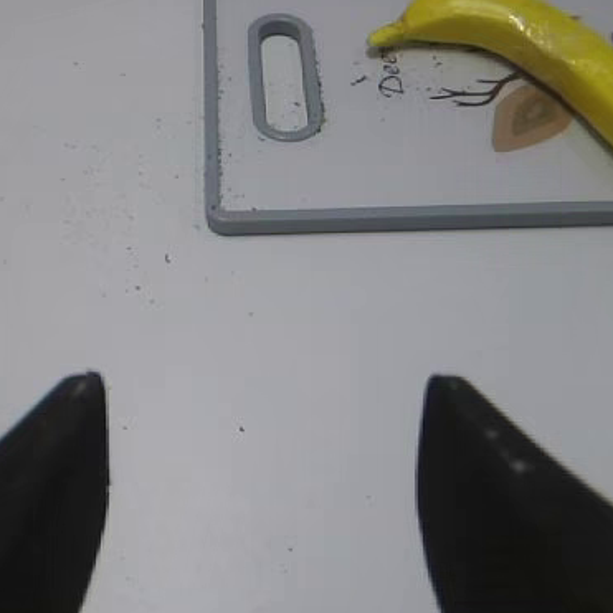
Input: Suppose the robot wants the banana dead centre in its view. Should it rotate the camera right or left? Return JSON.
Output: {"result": "right"}
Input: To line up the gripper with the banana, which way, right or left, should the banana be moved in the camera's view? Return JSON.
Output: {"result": "left"}
